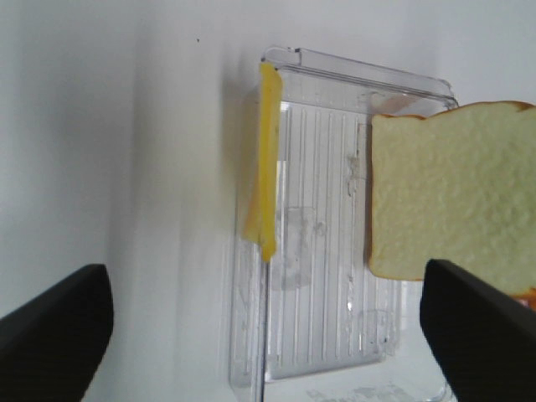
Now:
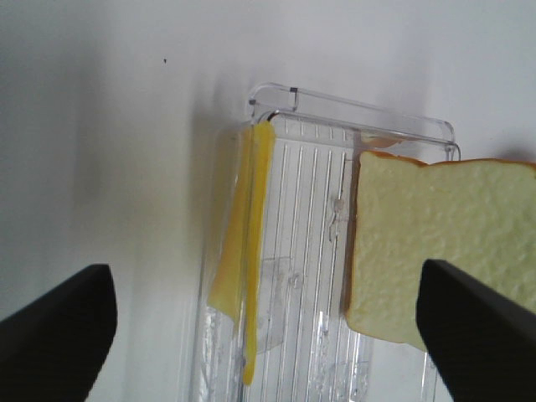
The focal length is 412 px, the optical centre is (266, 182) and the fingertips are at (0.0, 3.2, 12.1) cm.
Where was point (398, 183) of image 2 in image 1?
[404, 137]
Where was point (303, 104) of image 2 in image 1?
[307, 61]
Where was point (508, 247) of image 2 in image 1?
[499, 175]
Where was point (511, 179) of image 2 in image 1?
[496, 117]
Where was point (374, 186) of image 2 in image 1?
[385, 143]
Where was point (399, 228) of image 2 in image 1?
[407, 176]
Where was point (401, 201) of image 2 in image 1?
[408, 152]
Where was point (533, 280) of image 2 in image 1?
[522, 201]
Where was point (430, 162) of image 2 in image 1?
[429, 115]
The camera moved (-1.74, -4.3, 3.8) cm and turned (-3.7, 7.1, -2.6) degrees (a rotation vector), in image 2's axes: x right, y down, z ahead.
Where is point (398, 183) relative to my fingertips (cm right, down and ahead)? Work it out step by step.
In image 1: (404, 137)
Lens distortion: small
With the camera's turn undone = (404, 137) rotated by (3.7, -7.1, 2.6) degrees = (353, 117)
Parallax in y = 117 - 183 = -66 px
Pixels from centre = 117 - 182 = -65 px
Depth = (focal length * move down - pixels from centre * move ahead) / parallax = (412 * (-4.3) - (-65) * 3.8) / (-66) = (-1771.6 - (-247)) / (-66) = -1524.6 / (-66) = 23.1 cm
Right of the camera = (x - centre x) * depth / focal length = (398 - 266) * 23.1 / 412 = 7.4 cm
Down from the camera = (y - centre y) * depth / focal length = (183 - 182) * 23.1 / 412 = 0.1 cm
Offset = (right, down, depth) - fingertips = (7.4, 0.1, 23.1) - (0.0, 3.2, 12.1) = (7.4, -3.1, 11.0) cm
Between the fingers? no
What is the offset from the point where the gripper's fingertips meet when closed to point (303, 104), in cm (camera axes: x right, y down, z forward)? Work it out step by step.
In image 1: (307, 61)
Lens distortion: small
With the camera's turn undone = (307, 61) rotated by (3.7, -7.1, 2.6) degrees = (262, 33)
Parallax in y = 33 - 104 = -71 px
Pixels from centre = 33 - 182 = -149 px
Depth = (focal length * move down - pixels from centre * move ahead) / parallax = (412 * (-4.3) - (-149) * 3.8) / (-71) = (-1771.6 - (-566.2)) / (-71) = -1205.4 / (-71) = 17.0 cm
Right of the camera = (x - centre x) * depth / focal length = (303 - 266) * 17.0 / 412 = 1.5 cm
Down from the camera = (y - centre y) * depth / focal length = (104 - 182) * 17.0 / 412 = -3.2 cm
Offset = (right, down, depth) - fingertips = (1.5, -3.2, 17.0) - (0.0, 3.2, 12.1) = (1.5, -6.4, 4.9) cm
Between the fingers? no
